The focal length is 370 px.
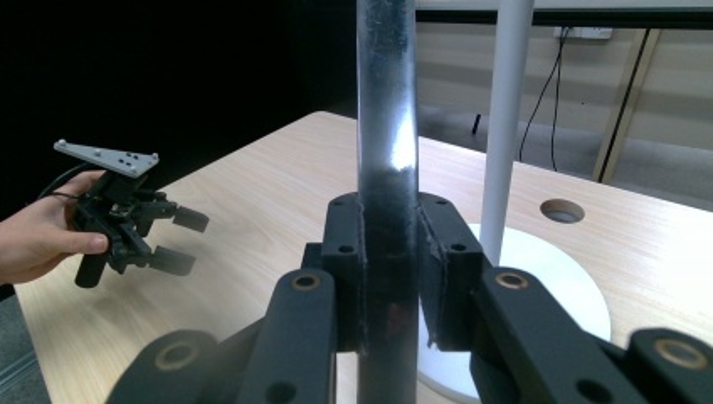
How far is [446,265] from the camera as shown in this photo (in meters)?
0.075

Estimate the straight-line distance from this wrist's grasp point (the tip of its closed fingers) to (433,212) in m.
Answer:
0.022

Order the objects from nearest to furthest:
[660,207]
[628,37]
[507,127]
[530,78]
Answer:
[507,127]
[660,207]
[628,37]
[530,78]

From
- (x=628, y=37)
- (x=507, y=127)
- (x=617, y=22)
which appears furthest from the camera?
(x=628, y=37)

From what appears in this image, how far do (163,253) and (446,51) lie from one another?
1569 mm

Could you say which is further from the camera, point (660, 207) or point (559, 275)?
point (660, 207)

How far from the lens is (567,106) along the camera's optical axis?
4.590ft

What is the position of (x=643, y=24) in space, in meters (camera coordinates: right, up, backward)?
(0.691, 0.426, -0.873)

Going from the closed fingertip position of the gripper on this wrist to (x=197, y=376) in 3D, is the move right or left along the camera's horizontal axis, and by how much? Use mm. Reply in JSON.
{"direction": "left", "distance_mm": 31}

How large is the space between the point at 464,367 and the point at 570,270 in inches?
6.11

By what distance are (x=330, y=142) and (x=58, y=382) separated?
506mm

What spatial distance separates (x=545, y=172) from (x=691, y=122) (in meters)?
1.092

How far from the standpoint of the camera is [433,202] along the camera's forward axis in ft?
0.331

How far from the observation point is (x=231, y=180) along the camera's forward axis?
62.6 cm

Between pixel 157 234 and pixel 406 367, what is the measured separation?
52.6cm

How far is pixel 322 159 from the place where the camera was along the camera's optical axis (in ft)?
2.112

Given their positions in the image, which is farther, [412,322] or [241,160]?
[241,160]

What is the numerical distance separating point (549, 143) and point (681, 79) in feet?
1.975

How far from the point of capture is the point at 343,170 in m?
0.599

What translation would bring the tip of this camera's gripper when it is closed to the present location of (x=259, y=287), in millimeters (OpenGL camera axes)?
(-118, -91, -304)

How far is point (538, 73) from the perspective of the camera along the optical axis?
1.428m

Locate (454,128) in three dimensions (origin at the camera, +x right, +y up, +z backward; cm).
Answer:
(54.9, 40.3, -202.5)

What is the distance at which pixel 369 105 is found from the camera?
0.091 m

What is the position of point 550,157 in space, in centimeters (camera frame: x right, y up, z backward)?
(88.4, 20.0, -165.1)

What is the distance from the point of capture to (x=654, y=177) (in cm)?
151.2

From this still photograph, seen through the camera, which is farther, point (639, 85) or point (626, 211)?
point (639, 85)

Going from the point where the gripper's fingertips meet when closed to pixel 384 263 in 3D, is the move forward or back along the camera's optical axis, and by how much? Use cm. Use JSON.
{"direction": "back", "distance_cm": 2.3}
